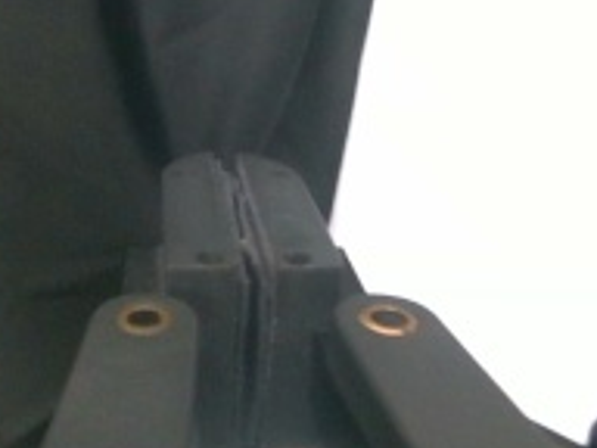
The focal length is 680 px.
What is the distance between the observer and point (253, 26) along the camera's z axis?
167 millimetres

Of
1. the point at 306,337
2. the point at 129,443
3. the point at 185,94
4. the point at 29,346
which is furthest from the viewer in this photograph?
the point at 185,94

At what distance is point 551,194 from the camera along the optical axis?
6.71 inches

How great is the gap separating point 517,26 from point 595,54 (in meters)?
0.02

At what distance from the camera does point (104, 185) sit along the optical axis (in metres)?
0.15

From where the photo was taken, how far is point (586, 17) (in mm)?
192

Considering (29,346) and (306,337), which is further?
(29,346)

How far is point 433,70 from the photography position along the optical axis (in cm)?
17.9

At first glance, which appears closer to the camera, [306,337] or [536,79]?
[306,337]

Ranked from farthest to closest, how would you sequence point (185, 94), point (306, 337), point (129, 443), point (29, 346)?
point (185, 94), point (29, 346), point (306, 337), point (129, 443)

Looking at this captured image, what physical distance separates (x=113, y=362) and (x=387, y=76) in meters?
0.13

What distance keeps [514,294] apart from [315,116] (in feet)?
0.19

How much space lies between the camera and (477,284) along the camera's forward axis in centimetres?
15.9

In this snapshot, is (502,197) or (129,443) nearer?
(129,443)

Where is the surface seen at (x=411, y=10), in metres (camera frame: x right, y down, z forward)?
(0.029, -0.057, 0.185)

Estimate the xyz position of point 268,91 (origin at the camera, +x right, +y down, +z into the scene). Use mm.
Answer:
(-7, -32, 163)

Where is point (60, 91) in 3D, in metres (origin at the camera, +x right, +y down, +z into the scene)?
(-0.057, -0.032, 0.155)

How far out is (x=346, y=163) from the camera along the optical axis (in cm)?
16.5

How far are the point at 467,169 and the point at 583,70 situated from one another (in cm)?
4.4

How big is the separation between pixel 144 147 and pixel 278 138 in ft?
0.10

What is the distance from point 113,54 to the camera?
0.16m

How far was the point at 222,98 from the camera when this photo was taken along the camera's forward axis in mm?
160
